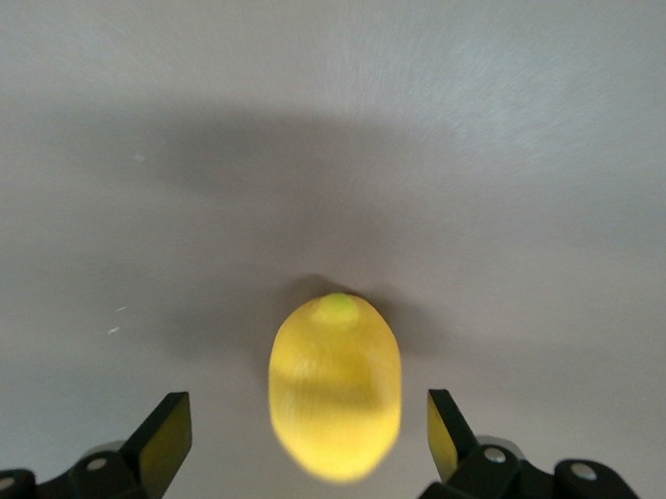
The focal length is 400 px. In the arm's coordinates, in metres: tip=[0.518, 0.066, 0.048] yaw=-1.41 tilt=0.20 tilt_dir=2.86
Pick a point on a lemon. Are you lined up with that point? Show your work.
Lemon: at (334, 369)
Spot straight below the gripper: (309, 395)
Gap right in the image ≈ 0.010 m
Gap up in the image ≈ 0.011 m
Image right, in the arm's axes = (cos(yaw), sin(yaw)) = (cos(-1.41), sin(-1.41)) = (0.160, -0.987)
Image up, in the arm's axes = (-sin(yaw), cos(yaw)) = (0.987, 0.160)
Move = gap right × image right + gap up × image up = 0.010 × (0.160, -0.987) + 0.011 × (0.987, 0.160) = (0.012, -0.008) m
Target = tip + move = (0.518, 0.066) + (0.012, -0.008) = (0.530, 0.058) m
Length of the move = √(0.012² + (-0.008)²) = 0.014 m
Lined up (within 0.02 m)? 0.014 < 0.02, so yes
